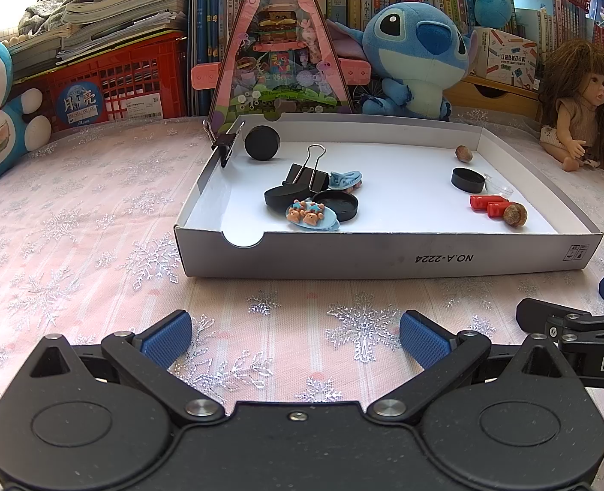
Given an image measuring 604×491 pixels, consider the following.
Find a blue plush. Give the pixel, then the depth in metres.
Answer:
[415, 53], 0.314 metres

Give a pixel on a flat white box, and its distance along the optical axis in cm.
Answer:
(385, 259), 16.8 cm

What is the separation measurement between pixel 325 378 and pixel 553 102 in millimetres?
580

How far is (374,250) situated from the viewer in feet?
0.54

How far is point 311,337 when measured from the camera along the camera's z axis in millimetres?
151

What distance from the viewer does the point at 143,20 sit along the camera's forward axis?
31.8cm

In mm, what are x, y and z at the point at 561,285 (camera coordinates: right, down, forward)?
(187, 30, 173)

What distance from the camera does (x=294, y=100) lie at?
0.36 metres

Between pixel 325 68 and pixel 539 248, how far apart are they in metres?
0.29

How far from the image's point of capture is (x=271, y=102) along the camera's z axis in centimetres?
35.8

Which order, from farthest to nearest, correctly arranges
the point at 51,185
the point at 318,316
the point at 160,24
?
the point at 160,24 → the point at 51,185 → the point at 318,316

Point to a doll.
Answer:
(578, 109)

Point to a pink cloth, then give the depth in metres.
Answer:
(85,233), 0.209 metres

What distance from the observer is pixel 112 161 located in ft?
1.04

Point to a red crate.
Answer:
(127, 82)

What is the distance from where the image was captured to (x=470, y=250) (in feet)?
0.54

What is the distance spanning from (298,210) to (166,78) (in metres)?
0.34

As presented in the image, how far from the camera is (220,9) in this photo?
354 millimetres

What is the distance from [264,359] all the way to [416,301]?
0.09m

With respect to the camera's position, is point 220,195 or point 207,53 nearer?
point 220,195

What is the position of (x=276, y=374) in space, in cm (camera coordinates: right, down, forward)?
(-1.1, 5.8, 13.5)

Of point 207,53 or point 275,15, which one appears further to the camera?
point 207,53
